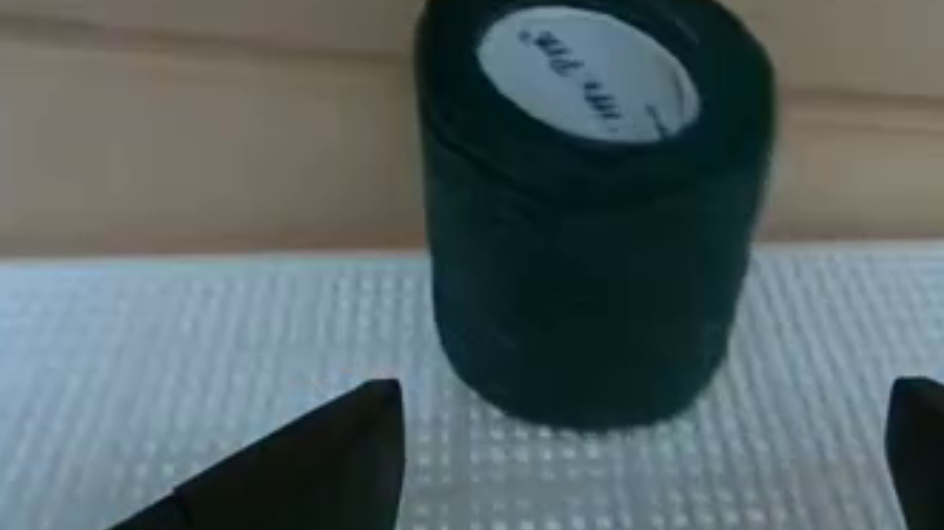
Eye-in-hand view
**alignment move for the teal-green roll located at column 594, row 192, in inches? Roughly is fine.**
Left: 0 inches / up: 1 inch

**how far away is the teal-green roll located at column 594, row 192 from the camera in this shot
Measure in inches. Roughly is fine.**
Approx. 4 inches

